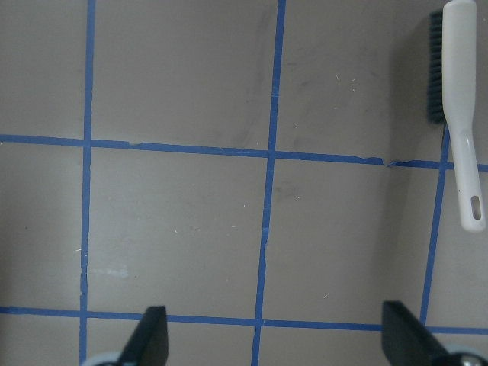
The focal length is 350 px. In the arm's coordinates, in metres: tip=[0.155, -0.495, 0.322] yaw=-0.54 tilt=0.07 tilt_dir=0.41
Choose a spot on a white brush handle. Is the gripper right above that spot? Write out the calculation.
White brush handle: pixel (460, 11)
Spot straight below the gripper: (246, 215)
Error right in the picture ≈ 0.251 m
Error up in the picture ≈ 0.243 m
Picture right, in the arm's axes = (cos(yaw), sin(yaw)) = (cos(-0.54), sin(-0.54)) = (0.858, -0.514)
Picture up, in the arm's axes = (-sin(yaw), cos(yaw)) = (0.514, 0.858)
Move = error right * picture right + error up * picture up = 0.251 * (0.858, -0.514) + 0.243 * (0.514, 0.858) = (0.340, 0.079) m
New position = tip + move = (0.155, -0.495) + (0.340, 0.079) = (0.495, -0.416) m
Distance to move = sqrt(0.340^2 + 0.079^2) = 0.349 m
Lined up (within 0.02 m)? 0.349 >= 0.02, so no
